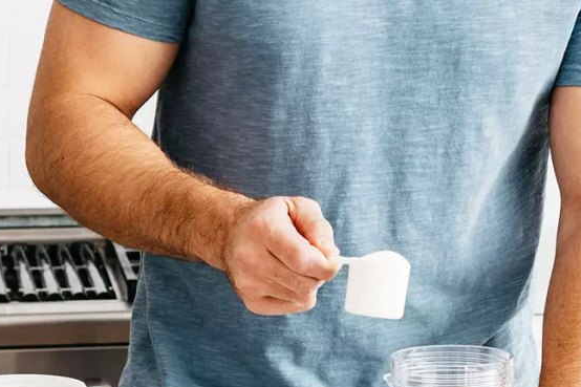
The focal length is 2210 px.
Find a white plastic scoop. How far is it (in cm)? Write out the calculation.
Location: (377, 284)
Edges: (366, 315), (388, 252)
Apparent size = sqrt((388 - 366)**2 + (315 - 252)**2) = 67 px
Real size ~ 5.2 cm
Depth = focal length * real size / apparent size = 2210 * 5.2 / 67 = 171.5 cm
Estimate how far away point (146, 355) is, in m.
2.256
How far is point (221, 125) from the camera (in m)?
2.141
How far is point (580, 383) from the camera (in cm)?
207.0
